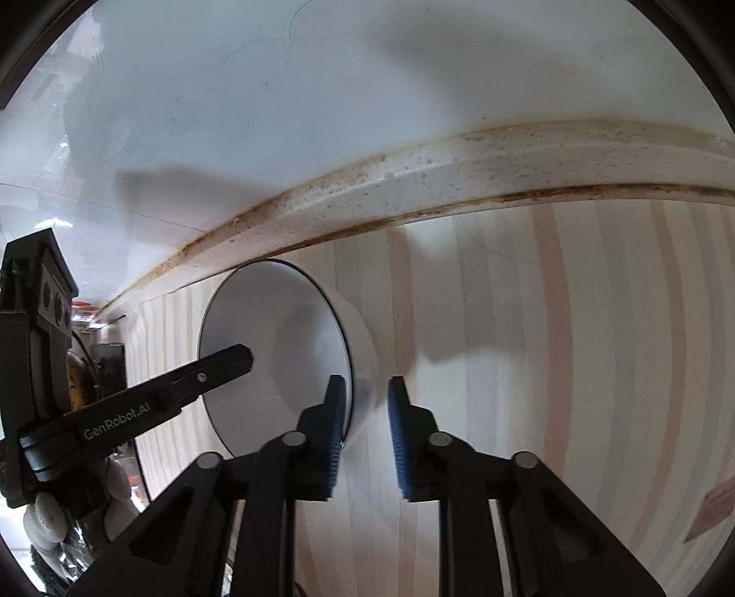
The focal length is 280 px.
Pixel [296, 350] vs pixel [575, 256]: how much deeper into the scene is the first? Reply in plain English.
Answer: How much farther pixel [296, 350] is than pixel [575, 256] from the camera: 4.9cm.
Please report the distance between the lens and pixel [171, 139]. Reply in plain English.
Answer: Seen from the camera, pixel [171, 139] lies at a depth of 8.8cm.
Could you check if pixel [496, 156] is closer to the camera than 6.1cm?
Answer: no
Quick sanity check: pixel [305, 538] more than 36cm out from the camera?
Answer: no
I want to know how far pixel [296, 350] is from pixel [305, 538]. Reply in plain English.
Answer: Pixel [296, 350] and pixel [305, 538] are 17.8cm apart.
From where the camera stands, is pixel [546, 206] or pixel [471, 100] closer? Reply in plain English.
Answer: Depth-wise, of pixel [546, 206] and pixel [471, 100], the nearer is pixel [471, 100].
